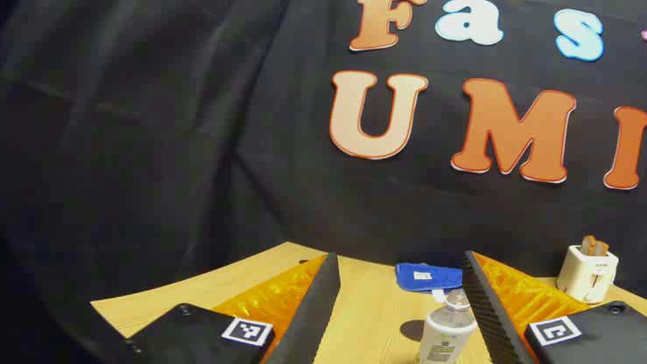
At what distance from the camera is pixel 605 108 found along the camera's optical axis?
0.51m

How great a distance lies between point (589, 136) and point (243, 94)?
1169mm

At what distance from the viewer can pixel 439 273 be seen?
739 millimetres

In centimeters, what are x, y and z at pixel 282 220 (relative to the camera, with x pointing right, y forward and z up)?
(-14.9, 97.9, -15.3)

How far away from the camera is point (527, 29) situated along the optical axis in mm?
626

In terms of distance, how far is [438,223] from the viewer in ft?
2.53

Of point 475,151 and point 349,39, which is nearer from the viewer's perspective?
point 475,151

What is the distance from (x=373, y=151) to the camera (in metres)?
0.83

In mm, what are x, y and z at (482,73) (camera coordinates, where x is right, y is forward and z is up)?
(483, 697, 379)

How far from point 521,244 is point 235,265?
817mm

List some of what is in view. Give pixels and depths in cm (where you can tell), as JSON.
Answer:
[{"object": "water bottle", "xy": [442, 343]}, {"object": "blue cloth", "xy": [427, 276], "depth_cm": 72.1}, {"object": "white toaster", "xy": [588, 273], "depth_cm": 43.3}]

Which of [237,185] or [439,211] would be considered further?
[237,185]

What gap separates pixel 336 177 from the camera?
2.909 ft

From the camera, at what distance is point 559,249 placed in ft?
2.06

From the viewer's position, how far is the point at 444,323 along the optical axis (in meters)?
0.26

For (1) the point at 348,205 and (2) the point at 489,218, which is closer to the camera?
(2) the point at 489,218

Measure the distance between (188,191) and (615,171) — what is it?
1303 mm

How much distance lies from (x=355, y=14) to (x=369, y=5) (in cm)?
7.7
